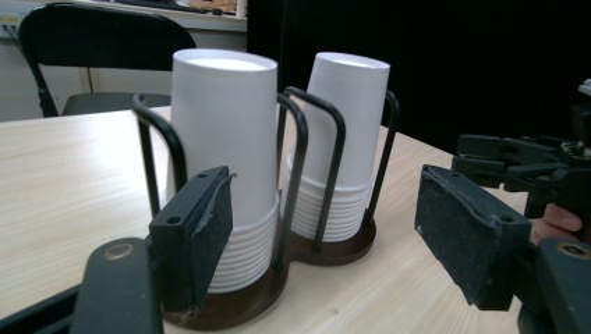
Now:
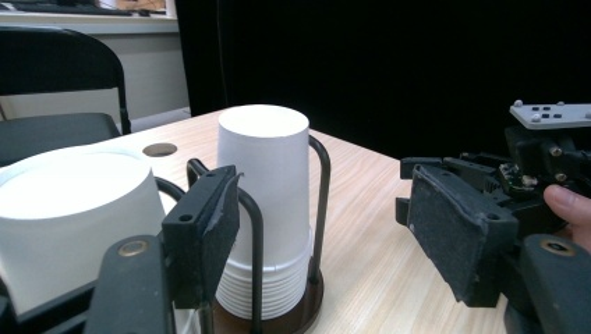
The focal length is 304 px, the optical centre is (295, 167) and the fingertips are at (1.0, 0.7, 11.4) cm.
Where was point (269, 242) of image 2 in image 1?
[343, 163]
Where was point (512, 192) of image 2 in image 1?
[570, 162]
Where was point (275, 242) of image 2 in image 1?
[349, 162]
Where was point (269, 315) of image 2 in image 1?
[330, 237]
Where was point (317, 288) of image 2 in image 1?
[369, 230]
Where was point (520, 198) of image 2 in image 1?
[578, 164]
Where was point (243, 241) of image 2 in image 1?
[322, 159]
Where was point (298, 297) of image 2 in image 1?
[355, 230]
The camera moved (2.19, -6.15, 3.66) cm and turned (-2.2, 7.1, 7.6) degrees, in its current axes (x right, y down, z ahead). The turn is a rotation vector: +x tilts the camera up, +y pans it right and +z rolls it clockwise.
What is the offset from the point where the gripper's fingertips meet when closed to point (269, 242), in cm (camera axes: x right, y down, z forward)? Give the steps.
Match in image 1: (343, 163)
Lens distortion: small
Without the rotation = (343, 163) rotated by (2.2, -7.1, -7.6) degrees = (303, 148)
Disparity in y = 148 - 242 = -94 px
Pixels from centre = 148 - 167 = -19 px
Depth = (focal length * move down - pixels from centre * move ahead) / disparity = (304 * (-6.15) - (-19) * 3.66) / (-94) = (-1869.6 - (-69.54)) / (-94) = -1800.06 / (-94) = 19.1 cm
Right of the camera = (x - centre x) * depth / focal length = (269 - 295) * 19.1 / 304 = -1.6 cm
Down from the camera = (y - centre y) * depth / focal length = (242 - 167) * 19.1 / 304 = 4.7 cm
From the fingertips = (right, down, depth) - fingertips = (-1.6, 4.7, 19.1) - (1.0, 0.7, 11.4) = (-2.6, 4.0, 7.7) cm
Between the fingers? no
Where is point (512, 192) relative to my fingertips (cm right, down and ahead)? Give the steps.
Match in image 1: (570, 162)
Lens distortion: small
Without the rotation = (570, 162) rotated by (2.2, -7.1, -7.6) degrees = (506, 121)
Disparity in y = 121 - 192 = -71 px
Pixels from centre = 121 - 167 = -46 px
Depth = (focal length * move down - pixels from centre * move ahead) / disparity = (304 * (-6.15) - (-46) * 3.66) / (-71) = (-1869.6 - (-168.36)) / (-71) = -1701.24 / (-71) = 24.0 cm
Right of the camera = (x - centre x) * depth / focal length = (512 - 295) * 24.0 / 304 = 17.1 cm
Down from the camera = (y - centre y) * depth / focal length = (192 - 167) * 24.0 / 304 = 2.0 cm
From the fingertips = (right, down, depth) - fingertips = (17.1, 2.0, 24.0) - (1.0, 0.7, 11.4) = (16.1, 1.3, 12.6) cm
Between the fingers? no
